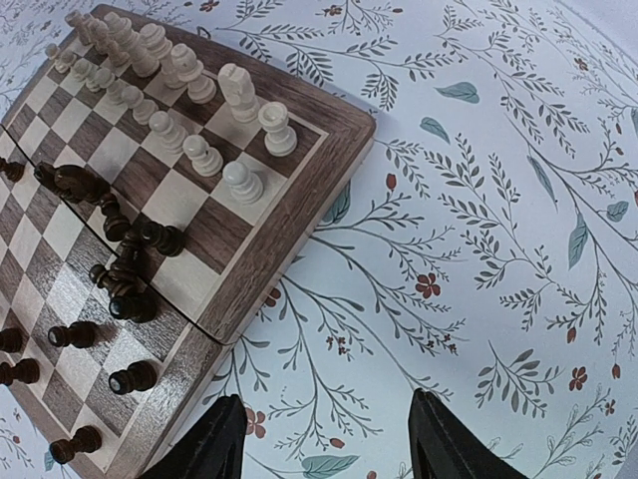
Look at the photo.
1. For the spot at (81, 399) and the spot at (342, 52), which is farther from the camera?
In terms of distance to the camera, between the spot at (81, 399) and the spot at (342, 52) the larger belongs to the spot at (342, 52).
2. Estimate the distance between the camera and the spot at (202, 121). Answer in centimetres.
The spot at (202, 121) lies at roughly 18.1 cm from the camera.
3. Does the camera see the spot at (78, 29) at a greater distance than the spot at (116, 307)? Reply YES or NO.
YES.
